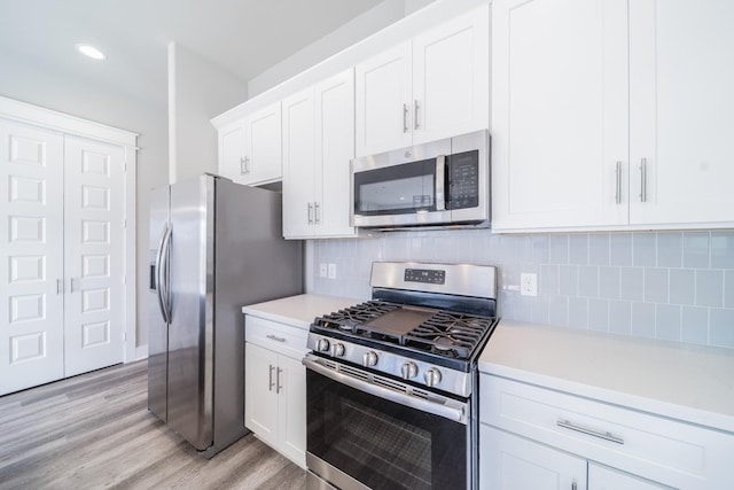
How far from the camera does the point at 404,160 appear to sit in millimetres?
1577

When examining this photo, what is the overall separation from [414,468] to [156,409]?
6.86 ft

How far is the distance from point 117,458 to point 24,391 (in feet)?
5.94

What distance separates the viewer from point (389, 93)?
5.46 ft

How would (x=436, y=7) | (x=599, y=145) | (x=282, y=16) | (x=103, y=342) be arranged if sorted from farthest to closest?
(x=103, y=342) → (x=282, y=16) → (x=436, y=7) → (x=599, y=145)

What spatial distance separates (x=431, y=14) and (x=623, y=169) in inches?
45.6

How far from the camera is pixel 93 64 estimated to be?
9.12 ft

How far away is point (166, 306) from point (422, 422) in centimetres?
186

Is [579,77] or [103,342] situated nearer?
[579,77]

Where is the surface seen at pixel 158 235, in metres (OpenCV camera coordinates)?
(-1.55, -0.07, 2.14)

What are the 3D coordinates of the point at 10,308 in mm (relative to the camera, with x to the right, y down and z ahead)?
(-3277, 580, 2643)

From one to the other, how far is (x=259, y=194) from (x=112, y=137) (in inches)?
96.8

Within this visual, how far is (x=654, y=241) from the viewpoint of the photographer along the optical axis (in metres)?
1.26

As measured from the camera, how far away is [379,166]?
5.49ft

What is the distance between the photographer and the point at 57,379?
2865 mm

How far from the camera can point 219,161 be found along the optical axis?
107 inches

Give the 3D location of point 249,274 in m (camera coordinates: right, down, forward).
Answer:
(-0.83, 0.21, 2.03)

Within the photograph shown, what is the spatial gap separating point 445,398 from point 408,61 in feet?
5.44

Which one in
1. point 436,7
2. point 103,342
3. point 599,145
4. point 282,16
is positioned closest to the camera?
point 599,145

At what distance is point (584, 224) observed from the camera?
1.16 m

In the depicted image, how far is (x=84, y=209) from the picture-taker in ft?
9.96

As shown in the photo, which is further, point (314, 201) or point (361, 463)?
point (314, 201)

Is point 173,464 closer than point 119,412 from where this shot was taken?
Yes
